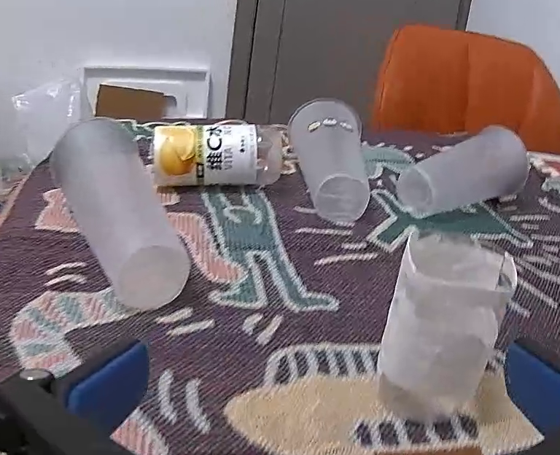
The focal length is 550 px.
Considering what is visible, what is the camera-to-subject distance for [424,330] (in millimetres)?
270

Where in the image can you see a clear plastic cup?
(445, 321)

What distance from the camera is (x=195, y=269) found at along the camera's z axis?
1.400 feet

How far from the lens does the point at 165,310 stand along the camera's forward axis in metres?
0.375

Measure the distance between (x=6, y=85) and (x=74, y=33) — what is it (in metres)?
0.325

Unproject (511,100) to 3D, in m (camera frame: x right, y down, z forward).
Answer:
(0.491, -0.273, 1.066)

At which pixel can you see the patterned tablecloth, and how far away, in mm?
(262, 310), 390 mm

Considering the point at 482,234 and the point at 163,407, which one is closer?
the point at 163,407

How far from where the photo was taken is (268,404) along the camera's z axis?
1.010 ft

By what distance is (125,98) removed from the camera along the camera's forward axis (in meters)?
1.815

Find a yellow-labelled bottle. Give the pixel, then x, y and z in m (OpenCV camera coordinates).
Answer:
(215, 157), at (-0.063, -0.067, 0.525)

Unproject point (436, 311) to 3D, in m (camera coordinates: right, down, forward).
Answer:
(0.078, 0.043, 0.263)

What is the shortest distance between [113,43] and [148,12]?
0.540 feet

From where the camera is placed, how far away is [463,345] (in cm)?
26.9

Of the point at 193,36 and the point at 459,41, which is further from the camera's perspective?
the point at 193,36

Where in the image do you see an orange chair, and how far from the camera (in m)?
(470, 92), 1.072 m

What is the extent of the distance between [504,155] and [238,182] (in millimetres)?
294

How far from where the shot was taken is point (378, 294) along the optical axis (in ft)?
1.392

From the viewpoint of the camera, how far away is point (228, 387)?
31.8cm

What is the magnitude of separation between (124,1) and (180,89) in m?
0.374

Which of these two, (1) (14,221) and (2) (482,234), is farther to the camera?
(2) (482,234)
